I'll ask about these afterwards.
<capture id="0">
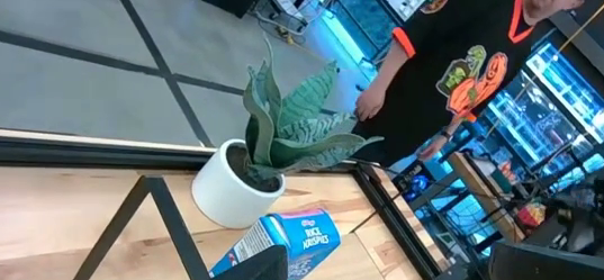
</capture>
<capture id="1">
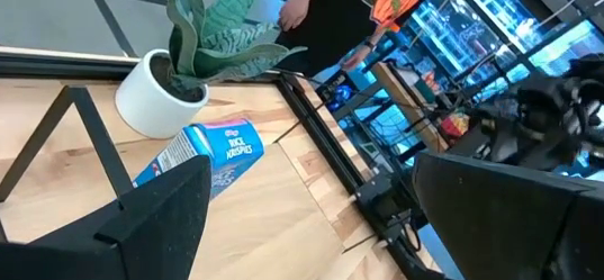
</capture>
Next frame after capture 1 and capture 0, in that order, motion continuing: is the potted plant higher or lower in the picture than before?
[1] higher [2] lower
[2]
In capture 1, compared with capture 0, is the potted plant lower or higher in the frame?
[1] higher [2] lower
[1]
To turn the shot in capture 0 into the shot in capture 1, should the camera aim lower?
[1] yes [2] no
[1]
